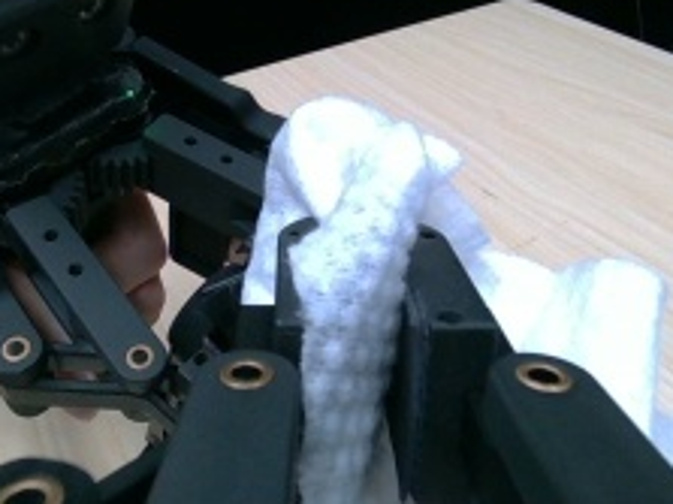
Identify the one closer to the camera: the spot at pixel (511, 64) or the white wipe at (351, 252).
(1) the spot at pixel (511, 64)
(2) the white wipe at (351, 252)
(2) the white wipe at (351, 252)
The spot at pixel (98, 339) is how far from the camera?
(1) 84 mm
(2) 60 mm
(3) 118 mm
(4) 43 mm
(3) 118 mm
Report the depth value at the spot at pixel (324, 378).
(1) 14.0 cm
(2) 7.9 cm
(2) 7.9 cm
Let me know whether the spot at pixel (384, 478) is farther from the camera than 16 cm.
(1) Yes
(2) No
(2) No
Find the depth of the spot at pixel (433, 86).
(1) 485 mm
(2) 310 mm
(1) 485 mm
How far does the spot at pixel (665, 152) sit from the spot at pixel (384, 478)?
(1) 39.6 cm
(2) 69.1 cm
(1) 39.6 cm
